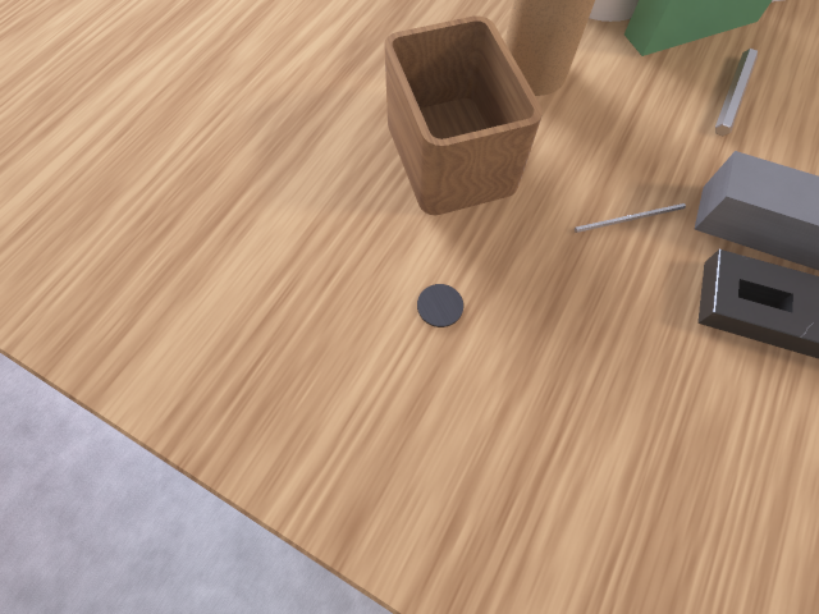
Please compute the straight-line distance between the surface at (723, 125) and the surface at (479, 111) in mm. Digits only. 150
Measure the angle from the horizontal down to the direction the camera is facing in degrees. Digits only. 66
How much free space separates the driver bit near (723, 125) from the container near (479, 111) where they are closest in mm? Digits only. 131
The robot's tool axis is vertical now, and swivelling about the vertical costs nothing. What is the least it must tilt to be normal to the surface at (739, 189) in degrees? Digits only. 0
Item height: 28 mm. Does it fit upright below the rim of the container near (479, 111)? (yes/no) Yes
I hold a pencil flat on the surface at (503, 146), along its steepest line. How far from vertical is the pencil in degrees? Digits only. 0
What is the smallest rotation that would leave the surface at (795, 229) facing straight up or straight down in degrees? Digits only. 90
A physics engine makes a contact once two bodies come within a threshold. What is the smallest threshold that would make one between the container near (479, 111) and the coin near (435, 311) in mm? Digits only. 45
